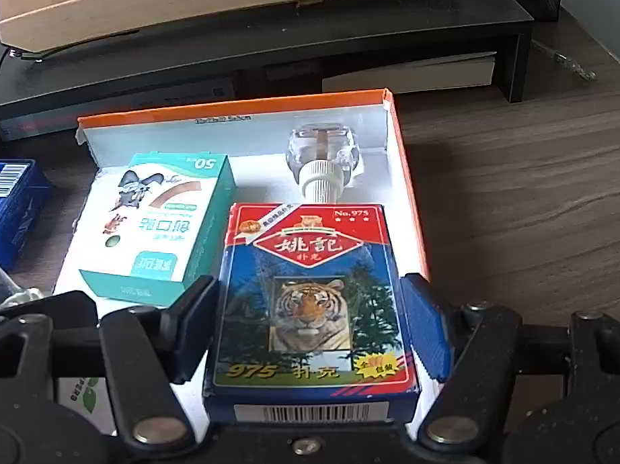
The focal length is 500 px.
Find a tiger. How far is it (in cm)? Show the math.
Location: (308, 311)
Edges: (272, 317), (347, 314)
Span in the image = sqrt((347 - 272)^2 + (317 - 314)^2) = 75 px
Real span: about 2.0 cm
Distance = focal length * real span / span in the image = 500 * 2.0 / 75 = 13.3 cm
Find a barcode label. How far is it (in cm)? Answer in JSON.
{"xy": [9, 174], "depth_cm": 34.0}
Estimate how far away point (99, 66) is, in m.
0.353
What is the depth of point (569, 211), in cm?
30.3
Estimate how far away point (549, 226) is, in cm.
29.7
